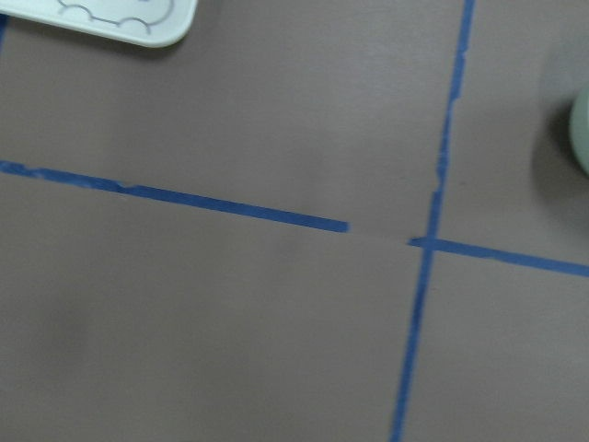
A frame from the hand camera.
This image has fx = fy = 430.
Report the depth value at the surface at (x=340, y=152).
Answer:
373 millimetres
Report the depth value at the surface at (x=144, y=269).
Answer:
352 millimetres
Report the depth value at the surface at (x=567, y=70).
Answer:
396 millimetres
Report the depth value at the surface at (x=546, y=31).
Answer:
398 millimetres
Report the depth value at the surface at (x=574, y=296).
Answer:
379 millimetres
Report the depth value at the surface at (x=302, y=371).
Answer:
356 millimetres
